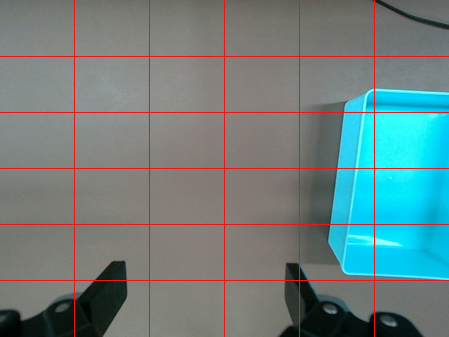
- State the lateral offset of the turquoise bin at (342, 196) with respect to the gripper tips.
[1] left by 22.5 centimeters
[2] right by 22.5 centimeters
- 2
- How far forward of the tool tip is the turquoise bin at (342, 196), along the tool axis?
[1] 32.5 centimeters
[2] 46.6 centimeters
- 1
